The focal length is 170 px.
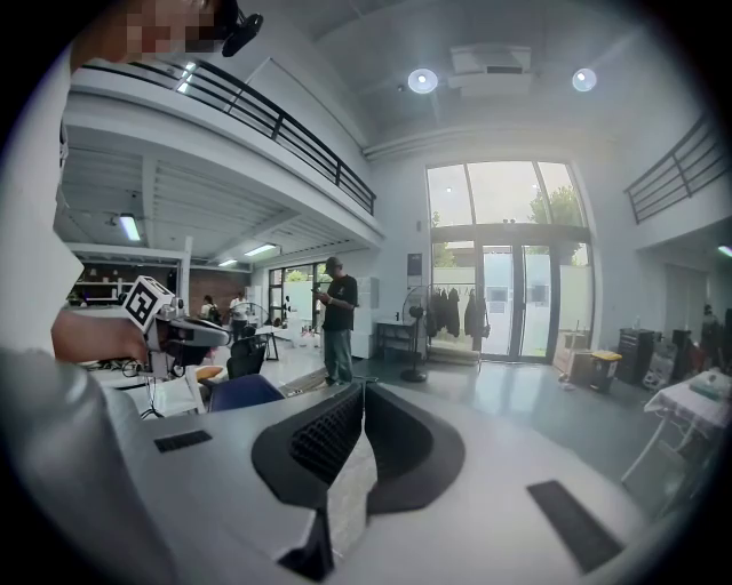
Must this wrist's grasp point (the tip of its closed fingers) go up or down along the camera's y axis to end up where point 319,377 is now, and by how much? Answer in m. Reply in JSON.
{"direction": "down", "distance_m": 1.357}

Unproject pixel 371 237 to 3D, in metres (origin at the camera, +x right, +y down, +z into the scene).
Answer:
(0.108, -1.252, 3.395)

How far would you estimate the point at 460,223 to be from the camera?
125.47 inches

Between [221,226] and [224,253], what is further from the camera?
[224,253]

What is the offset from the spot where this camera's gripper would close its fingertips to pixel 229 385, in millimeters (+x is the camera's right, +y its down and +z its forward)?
(-722, 413, 612)

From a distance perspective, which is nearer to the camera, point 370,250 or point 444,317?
point 444,317

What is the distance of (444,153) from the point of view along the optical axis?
10.101ft

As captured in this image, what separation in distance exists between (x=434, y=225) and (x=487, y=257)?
51.52 inches

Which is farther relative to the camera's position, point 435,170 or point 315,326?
point 315,326

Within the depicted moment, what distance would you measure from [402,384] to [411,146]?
479.2cm

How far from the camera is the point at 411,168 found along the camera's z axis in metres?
3.418

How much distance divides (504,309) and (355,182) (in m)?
4.040

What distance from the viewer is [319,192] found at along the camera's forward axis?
6.870 ft

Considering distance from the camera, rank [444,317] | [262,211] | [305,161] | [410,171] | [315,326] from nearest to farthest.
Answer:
[305,161] → [262,211] → [444,317] → [410,171] → [315,326]

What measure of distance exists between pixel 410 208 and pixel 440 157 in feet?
5.022

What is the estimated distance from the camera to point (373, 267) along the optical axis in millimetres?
3860

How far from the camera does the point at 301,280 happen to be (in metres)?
5.263

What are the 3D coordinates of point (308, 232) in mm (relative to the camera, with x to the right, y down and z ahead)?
(-1231, -1412, 3450)

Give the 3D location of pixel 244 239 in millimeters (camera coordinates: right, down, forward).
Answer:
(-2554, -1244, 3078)

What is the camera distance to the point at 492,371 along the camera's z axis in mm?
2560

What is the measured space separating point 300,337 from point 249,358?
3.191m

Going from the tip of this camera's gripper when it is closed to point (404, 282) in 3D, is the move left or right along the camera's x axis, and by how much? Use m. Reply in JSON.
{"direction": "right", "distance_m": 0.805}

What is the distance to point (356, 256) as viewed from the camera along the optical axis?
4077mm

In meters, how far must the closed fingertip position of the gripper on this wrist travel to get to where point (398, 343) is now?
3.487

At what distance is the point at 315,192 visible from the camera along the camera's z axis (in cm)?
203.0

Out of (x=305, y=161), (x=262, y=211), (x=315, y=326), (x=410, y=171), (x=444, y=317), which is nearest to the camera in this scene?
(x=305, y=161)

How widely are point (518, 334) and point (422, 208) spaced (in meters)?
3.266
